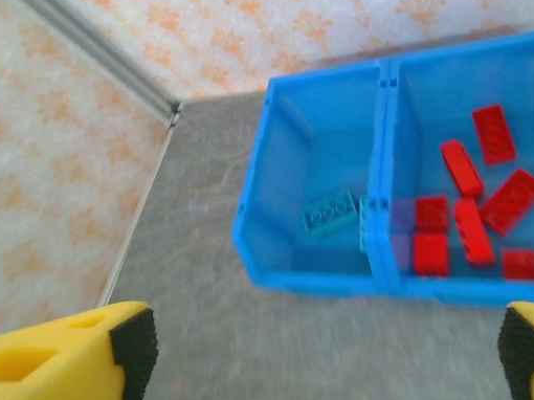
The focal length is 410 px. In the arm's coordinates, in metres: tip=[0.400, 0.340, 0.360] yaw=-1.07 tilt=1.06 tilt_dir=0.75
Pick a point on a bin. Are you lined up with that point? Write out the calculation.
Bin: at (310, 280)
Spot straight below the gripper: (483, 390)
Gap right in the image ~ -0.143 m
Gap up in the image ~ 0.100 m
Image right, in the arm's axes = (cos(yaw), sin(yaw)) = (cos(-1.07), sin(-1.07)) = (0.480, -0.877)
Image up, in the arm's axes = (-sin(yaw), cos(yaw)) = (0.877, 0.480)
Move = gap right * image right + gap up * image up = -0.143 * (0.480, -0.877) + 0.100 * (0.877, 0.480) = (0.019, 0.173) m
Target = tip + move = (0.400, 0.340) + (0.019, 0.173) = (0.419, 0.513) m
Distance to move = sqrt(0.019**2 + 0.173**2) = 0.174 m
Lined up (within 0.02 m)? 0.174 >= 0.02, so no
